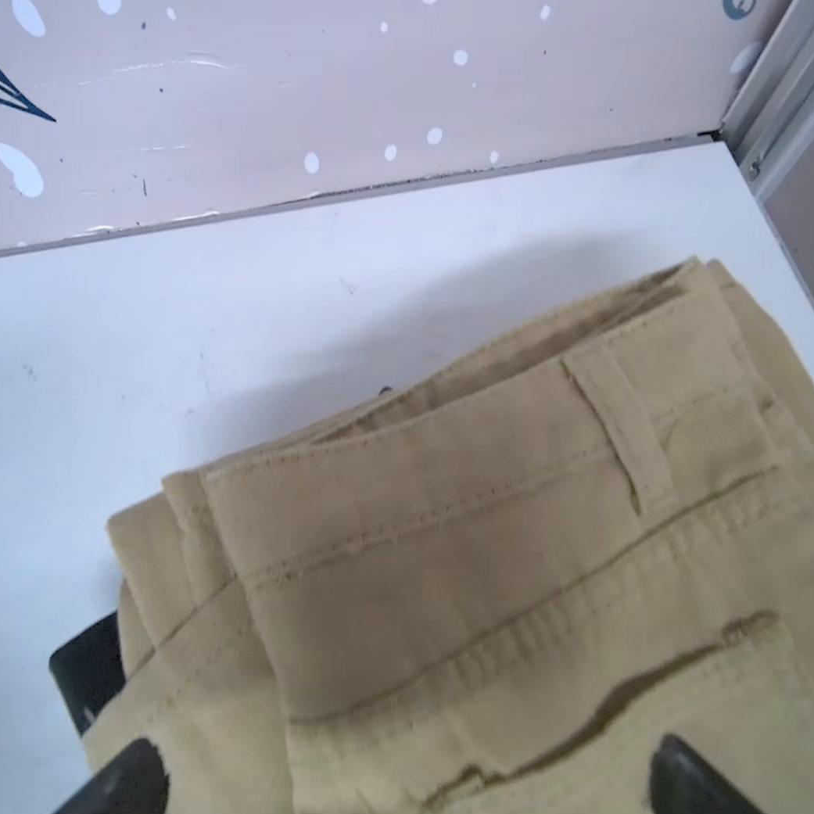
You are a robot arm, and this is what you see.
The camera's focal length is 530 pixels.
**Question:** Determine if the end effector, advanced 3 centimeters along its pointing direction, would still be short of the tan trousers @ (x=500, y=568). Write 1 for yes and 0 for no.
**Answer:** 1

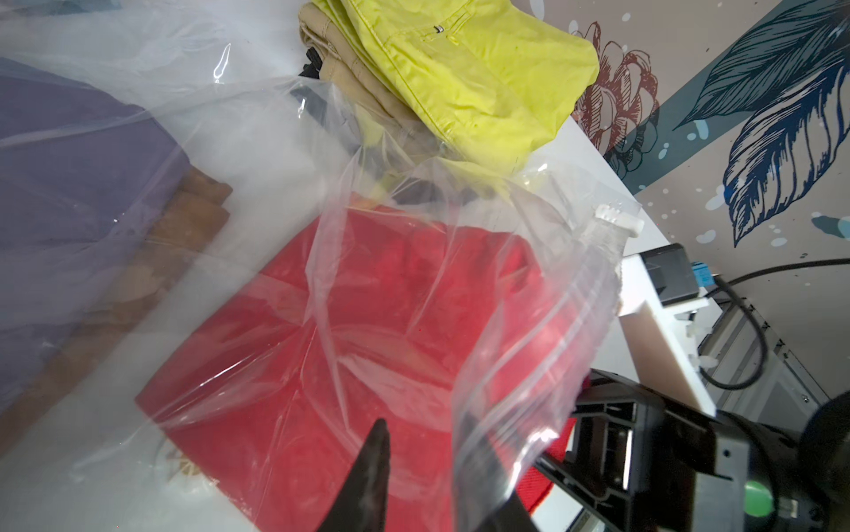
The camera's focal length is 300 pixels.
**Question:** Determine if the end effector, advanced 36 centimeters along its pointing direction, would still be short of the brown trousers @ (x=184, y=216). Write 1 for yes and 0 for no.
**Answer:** 0

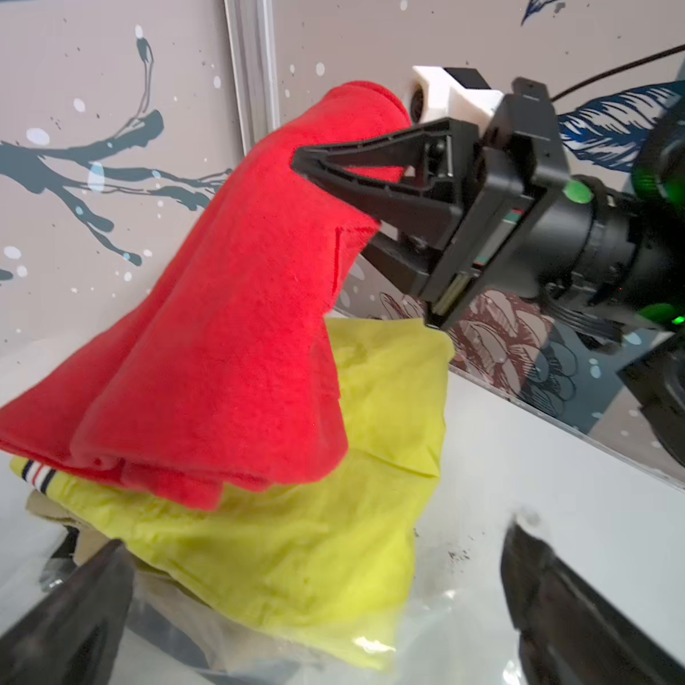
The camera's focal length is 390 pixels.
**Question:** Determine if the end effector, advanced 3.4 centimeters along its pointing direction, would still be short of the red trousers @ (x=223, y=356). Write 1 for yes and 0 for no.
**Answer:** 1

